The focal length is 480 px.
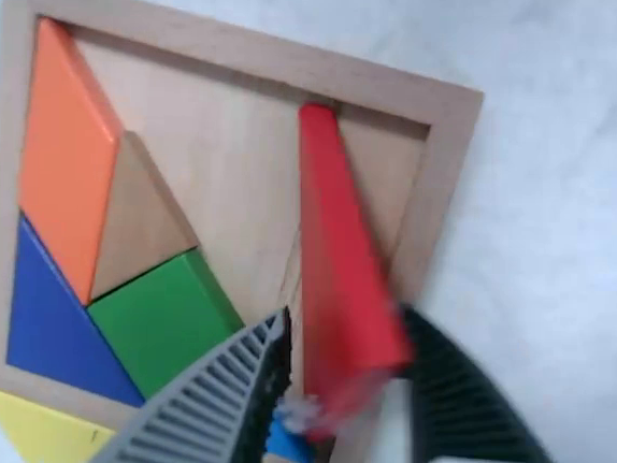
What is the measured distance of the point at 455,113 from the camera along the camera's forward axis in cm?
11.8

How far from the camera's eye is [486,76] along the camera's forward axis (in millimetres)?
120

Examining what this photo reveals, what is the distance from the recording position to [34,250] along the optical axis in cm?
14.5

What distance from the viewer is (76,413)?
0.156 m

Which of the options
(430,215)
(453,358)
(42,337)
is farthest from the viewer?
(42,337)

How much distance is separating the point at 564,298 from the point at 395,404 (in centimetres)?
5.5

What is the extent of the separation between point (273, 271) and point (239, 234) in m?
0.014

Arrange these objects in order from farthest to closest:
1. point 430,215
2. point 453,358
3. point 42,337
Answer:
1. point 42,337
2. point 430,215
3. point 453,358

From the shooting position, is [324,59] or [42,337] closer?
[324,59]

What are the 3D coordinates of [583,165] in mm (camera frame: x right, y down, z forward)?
(68, -16, 119)

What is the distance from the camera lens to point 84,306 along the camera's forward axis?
0.147 metres

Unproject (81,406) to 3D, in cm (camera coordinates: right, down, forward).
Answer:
(-7.2, 5.5, 15.5)

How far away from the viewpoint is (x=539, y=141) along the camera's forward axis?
12.0 centimetres

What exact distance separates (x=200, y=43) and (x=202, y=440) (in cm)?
9.4

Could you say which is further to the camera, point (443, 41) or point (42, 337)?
point (42, 337)

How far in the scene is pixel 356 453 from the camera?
0.464ft

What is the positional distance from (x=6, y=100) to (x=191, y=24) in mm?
58

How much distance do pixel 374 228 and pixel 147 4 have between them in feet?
0.269

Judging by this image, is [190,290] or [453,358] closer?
[453,358]

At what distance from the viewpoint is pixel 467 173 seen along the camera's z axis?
0.410ft

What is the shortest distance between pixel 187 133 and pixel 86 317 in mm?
63

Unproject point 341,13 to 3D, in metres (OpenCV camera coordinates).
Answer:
(0.008, -0.055, 0.123)

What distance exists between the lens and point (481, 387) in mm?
95
